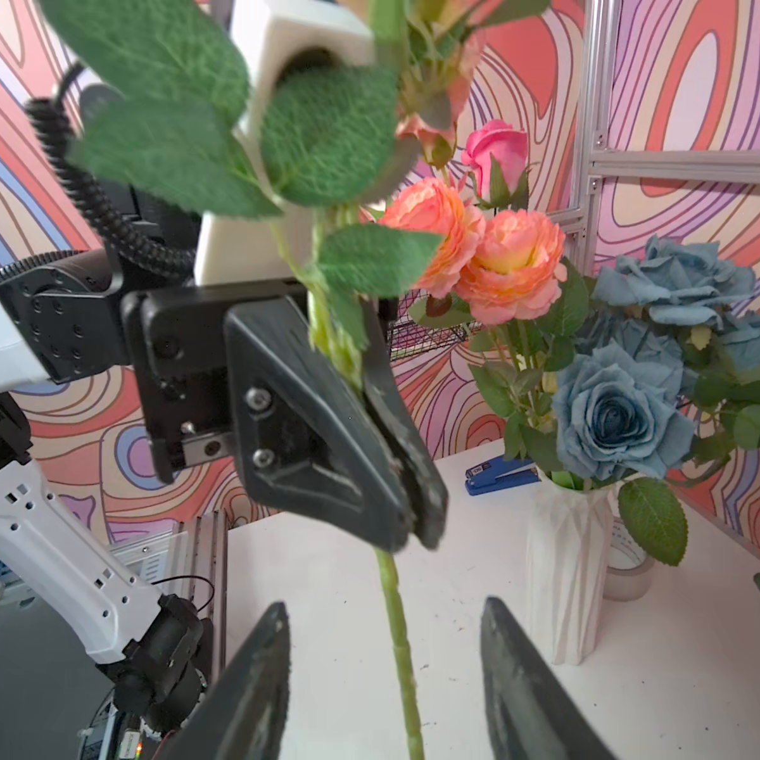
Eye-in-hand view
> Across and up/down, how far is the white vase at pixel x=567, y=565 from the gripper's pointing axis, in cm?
right: 18.0 cm; down: 26.4 cm
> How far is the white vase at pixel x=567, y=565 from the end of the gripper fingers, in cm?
40.4 cm
